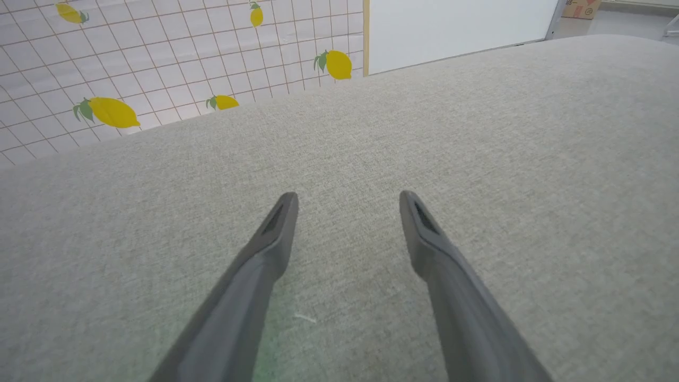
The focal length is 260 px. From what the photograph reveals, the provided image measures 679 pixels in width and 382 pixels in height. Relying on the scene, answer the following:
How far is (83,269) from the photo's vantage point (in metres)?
0.108

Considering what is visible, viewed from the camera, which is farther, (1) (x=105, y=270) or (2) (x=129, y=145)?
(2) (x=129, y=145)

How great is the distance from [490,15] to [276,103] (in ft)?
4.201

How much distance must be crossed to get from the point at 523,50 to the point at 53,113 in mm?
897

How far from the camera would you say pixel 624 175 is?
0.428ft

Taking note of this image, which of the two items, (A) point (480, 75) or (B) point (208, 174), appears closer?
(B) point (208, 174)

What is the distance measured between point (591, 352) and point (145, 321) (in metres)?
0.149

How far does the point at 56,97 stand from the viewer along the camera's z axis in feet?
1.740

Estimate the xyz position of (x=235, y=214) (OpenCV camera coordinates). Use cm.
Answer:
(-5.0, 1.6, 12.5)

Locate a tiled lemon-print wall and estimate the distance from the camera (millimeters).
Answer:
(133, 63), 555 millimeters

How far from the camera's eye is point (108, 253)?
0.372 ft

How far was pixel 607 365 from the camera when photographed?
0.072m

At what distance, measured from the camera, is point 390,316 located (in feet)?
0.286

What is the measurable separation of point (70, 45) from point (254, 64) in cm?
36.9

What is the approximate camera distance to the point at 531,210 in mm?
116

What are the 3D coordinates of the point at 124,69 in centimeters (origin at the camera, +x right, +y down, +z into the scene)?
(-47.5, -24.9, 55.4)

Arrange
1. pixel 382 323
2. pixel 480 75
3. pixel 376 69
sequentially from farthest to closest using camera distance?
pixel 376 69, pixel 480 75, pixel 382 323

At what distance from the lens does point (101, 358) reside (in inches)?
3.21
